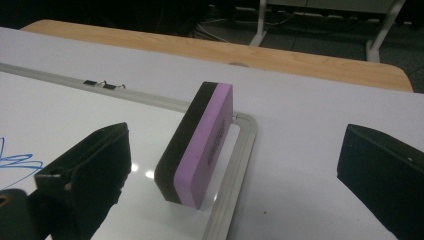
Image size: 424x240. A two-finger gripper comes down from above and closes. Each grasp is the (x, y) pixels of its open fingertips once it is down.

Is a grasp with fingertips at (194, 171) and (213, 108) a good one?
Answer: No

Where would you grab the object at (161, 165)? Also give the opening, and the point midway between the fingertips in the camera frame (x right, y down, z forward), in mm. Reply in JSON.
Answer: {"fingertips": [[172, 130], [239, 144]], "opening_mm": 66, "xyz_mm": [-7, 16, 204]}

